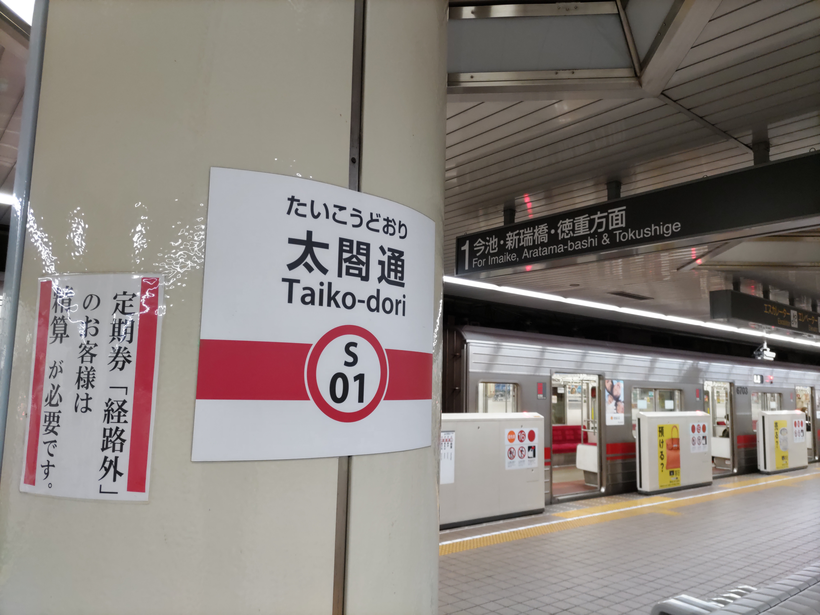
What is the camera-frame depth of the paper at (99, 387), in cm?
83.4
